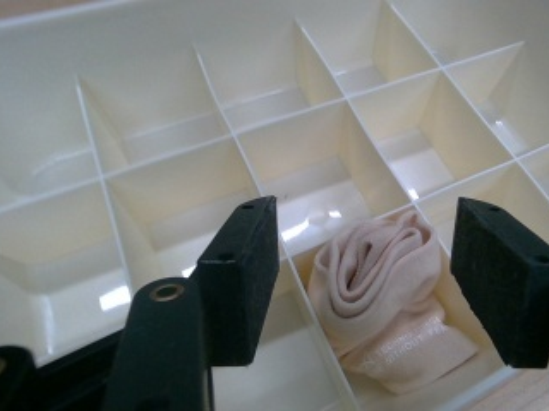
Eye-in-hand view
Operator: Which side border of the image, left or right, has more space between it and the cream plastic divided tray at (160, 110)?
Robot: Right
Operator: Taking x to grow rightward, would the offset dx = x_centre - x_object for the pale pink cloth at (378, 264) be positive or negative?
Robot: Negative
